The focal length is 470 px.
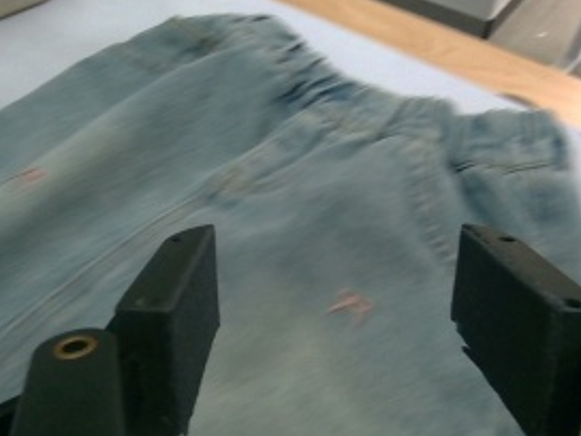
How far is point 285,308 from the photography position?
206 millimetres

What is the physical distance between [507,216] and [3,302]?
0.764 ft

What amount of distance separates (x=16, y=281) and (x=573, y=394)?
21.4cm

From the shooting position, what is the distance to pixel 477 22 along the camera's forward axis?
1576 millimetres

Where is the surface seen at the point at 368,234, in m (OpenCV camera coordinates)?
(0.037, 0.008, 0.223)

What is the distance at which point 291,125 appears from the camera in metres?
0.27

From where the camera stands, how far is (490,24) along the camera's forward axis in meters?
1.58

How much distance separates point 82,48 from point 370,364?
0.33 meters

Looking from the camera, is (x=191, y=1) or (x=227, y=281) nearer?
(x=227, y=281)

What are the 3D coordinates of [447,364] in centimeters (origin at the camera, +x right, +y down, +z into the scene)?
(6.6, 6.2, 19.4)

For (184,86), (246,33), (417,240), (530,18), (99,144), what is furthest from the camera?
(530,18)

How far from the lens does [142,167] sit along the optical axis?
0.809 feet

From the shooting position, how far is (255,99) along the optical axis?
0.28 meters

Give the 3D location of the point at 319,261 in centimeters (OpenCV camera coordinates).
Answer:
(1.3, 2.0, 21.6)

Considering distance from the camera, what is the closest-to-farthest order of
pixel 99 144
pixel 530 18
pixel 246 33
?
pixel 99 144, pixel 246 33, pixel 530 18

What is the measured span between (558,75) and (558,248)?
0.24m

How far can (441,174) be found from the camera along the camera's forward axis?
24.4 cm

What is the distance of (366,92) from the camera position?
294mm

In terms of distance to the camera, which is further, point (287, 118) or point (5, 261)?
point (287, 118)

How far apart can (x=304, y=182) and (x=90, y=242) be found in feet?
0.35

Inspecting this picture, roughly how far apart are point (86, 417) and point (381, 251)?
0.18m

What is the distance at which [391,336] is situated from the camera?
202mm
